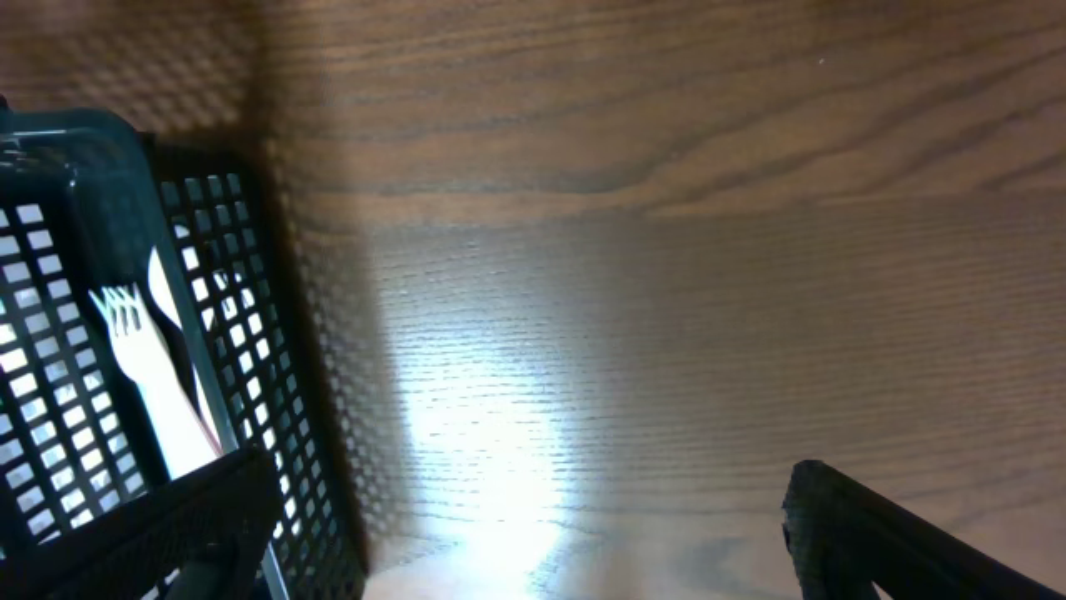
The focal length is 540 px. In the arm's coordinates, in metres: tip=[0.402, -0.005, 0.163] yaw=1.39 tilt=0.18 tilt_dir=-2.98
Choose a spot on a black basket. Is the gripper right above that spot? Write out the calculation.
Black basket: pixel (102, 190)
Spot straight below the gripper: (552, 278)
Offset right in the picture ≈ -0.222 m
Offset up in the picture ≈ 0.041 m
Picture right, in the arm's axes = (cos(yaw), sin(yaw)) = (cos(1.39), sin(1.39)) = (0.180, 0.984)
Picture up, in the arm's axes = (-sin(yaw), cos(yaw)) = (-0.984, 0.180)
Move = offset right × picture right + offset up × picture up = -0.222 × (0.180, 0.984) + 0.041 × (-0.984, 0.180) = (-0.080, -0.211) m
Goal = tip + move = (0.402, -0.005) + (-0.080, -0.211) = (0.322, -0.216) m
Distance to move = √((-0.080)² + (-0.211)²) = 0.226 m
Lined up (within 0.02 m)? 0.226 ≥ 0.02, so no
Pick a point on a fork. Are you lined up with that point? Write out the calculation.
Fork: pixel (139, 347)
Spot straight below the gripper: (552, 278)
Offset right in the picture ≈ -0.209 m
Offset up in the picture ≈ -0.037 m
Picture right, in the arm's axes = (cos(yaw), sin(yaw)) = (cos(1.39), sin(1.39)) = (0.180, 0.984)
Picture up, in the arm's axes = (-sin(yaw), cos(yaw)) = (-0.984, 0.180)
Move = offset right × picture right + offset up × picture up = -0.209 × (0.180, 0.984) + (-0.037) × (-0.984, 0.180) = (-0.001, -0.212) m
Goal = tip + move = (0.402, -0.005) + (-0.001, -0.212) = (0.401, -0.217) m
Distance to move = √((-0.001)² + (-0.212)²) = 0.212 m
Lined up (within 0.02 m)? 0.212 ≥ 0.02, so no
